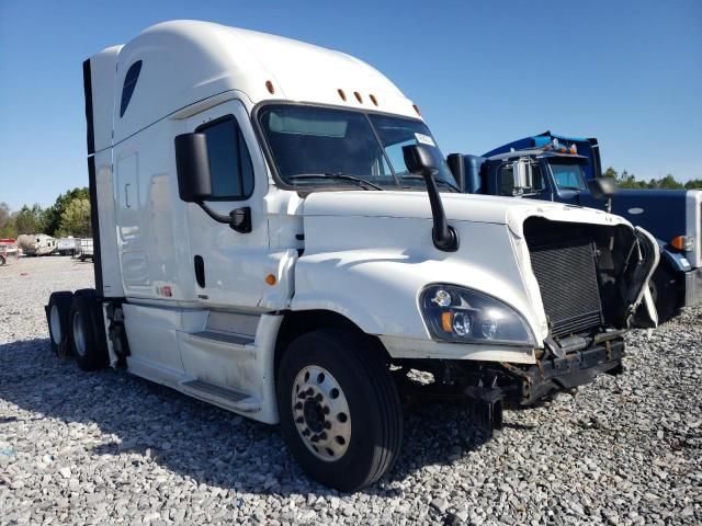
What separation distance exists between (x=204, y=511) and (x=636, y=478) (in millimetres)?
2677

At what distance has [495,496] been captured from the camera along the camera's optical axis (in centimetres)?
346

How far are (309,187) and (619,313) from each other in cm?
240

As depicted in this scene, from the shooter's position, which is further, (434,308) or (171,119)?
(171,119)

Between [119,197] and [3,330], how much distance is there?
628cm

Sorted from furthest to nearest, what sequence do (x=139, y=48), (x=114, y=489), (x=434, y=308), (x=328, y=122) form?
(x=139, y=48), (x=328, y=122), (x=114, y=489), (x=434, y=308)

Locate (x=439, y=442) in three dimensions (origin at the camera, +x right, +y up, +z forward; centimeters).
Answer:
(65, -132, 430)

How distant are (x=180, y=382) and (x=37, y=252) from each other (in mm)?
55825

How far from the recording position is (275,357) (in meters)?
4.14

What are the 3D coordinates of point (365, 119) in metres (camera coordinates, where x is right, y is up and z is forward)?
(0.12, 1.15, 4.66)

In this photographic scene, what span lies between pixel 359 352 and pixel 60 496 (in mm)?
2116

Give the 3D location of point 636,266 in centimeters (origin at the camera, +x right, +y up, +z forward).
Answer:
(206, -3, 420)

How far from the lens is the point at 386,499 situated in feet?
11.4

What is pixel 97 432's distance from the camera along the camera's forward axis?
4812mm

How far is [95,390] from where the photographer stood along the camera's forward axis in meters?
6.21

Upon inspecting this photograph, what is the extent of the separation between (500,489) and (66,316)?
20.6 feet

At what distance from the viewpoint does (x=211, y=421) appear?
198 inches

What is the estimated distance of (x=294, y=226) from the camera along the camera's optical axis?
13.3 feet

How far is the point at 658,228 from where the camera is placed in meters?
8.80

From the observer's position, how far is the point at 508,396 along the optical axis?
10.7 feet

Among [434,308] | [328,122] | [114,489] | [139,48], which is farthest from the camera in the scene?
[139,48]

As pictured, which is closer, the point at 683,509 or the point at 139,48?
the point at 683,509

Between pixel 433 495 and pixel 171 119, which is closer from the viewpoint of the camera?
pixel 433 495
